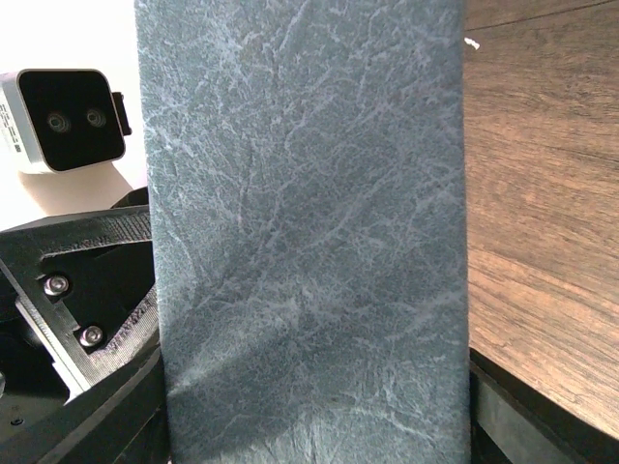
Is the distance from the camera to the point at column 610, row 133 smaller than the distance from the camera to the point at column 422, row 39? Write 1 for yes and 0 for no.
0
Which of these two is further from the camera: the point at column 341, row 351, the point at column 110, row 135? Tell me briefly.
Farther: the point at column 110, row 135
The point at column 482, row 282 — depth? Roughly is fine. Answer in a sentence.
I'd estimate 248 mm.
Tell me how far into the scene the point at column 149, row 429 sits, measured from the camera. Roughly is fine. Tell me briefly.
Roughly 83 mm.
